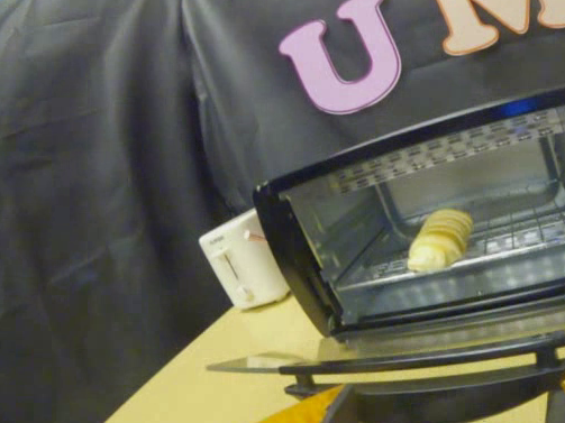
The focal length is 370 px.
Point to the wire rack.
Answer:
(515, 244)

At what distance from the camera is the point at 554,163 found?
1.145ft

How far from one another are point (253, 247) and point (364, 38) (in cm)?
57.2

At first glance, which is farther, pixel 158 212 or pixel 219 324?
pixel 158 212

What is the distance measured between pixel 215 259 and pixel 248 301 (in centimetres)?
10.4

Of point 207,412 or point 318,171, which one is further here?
point 207,412

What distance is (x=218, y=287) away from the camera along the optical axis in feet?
3.404

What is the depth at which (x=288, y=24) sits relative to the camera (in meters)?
0.882

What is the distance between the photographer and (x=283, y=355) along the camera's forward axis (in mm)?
422

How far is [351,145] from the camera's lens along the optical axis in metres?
0.863

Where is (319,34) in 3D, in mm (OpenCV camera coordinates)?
(40, -501, 829)

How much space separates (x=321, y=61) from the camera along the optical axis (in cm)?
84.5

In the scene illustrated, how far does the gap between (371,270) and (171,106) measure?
0.962m

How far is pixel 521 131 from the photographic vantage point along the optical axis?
0.724 ft

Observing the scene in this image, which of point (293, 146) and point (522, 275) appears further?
point (293, 146)

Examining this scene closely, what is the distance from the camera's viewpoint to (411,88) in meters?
0.726

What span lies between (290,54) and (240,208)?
1.705ft

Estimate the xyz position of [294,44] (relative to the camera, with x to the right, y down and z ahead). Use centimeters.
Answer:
(-1.7, -49.0, 88.1)
